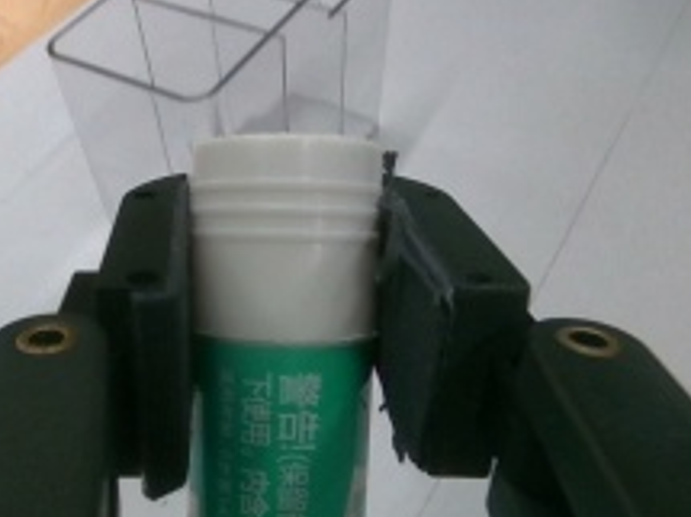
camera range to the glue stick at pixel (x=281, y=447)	95 mm
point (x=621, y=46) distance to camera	372 mm
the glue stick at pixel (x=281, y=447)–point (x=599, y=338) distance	43 mm
